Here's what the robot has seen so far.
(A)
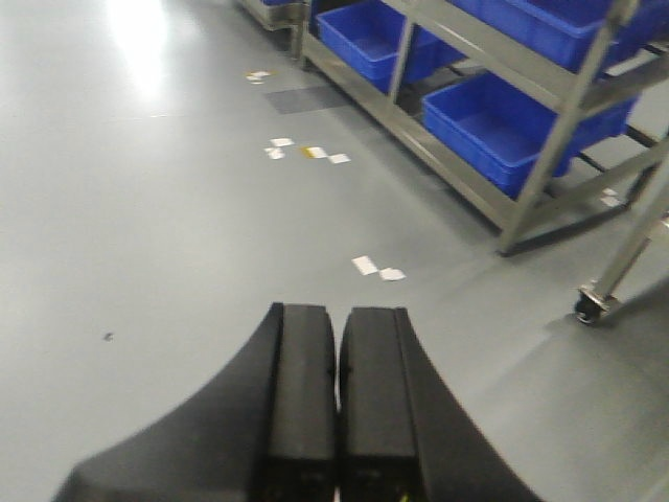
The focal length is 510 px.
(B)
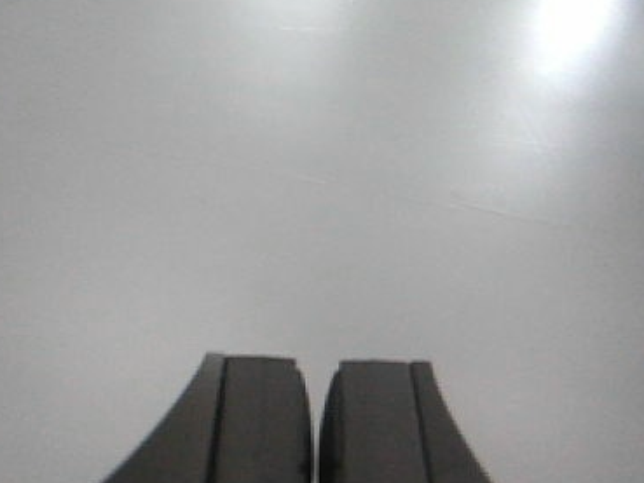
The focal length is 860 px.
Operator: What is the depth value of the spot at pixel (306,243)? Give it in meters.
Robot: 1.56
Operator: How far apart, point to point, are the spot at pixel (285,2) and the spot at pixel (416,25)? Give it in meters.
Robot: 0.36
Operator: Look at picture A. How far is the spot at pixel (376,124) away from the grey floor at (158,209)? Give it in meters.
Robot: 0.98
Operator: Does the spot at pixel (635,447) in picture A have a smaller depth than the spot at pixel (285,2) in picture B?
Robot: Yes.
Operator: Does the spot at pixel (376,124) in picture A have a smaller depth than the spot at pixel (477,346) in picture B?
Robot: No.
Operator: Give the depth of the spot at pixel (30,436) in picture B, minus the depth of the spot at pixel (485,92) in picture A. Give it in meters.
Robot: -0.64
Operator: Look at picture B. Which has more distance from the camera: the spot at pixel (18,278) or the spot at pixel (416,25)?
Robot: spot at pixel (416,25)
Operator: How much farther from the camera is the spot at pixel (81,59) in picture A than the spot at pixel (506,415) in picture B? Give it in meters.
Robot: 1.11
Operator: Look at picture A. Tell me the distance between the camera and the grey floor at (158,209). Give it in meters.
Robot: 1.56
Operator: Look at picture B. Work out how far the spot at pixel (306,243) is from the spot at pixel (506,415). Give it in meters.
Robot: 0.46
